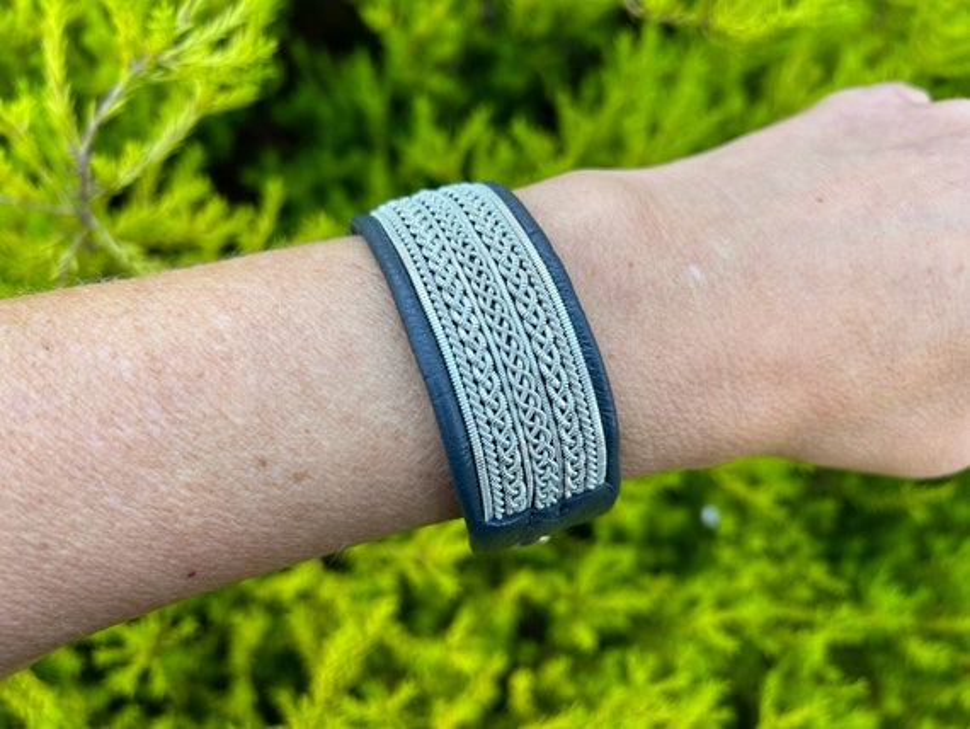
The point at <99, 401> vs the point at <725, 2>: is the first one farther from the camera? (Y/N)
N.
Please tell me the depth of the dark blue leather band as seen from the camera. In millimetres, please.
213
Is the bracelet @ <502, 360> further away from the camera than the point at <941, 533>? (Y/N)
N.
Depth of the point at <637, 208> from the viewer, in millimetres?
254
So how far is the bracelet @ <502, 360> from the point at <941, 533>, in millimetres?
145
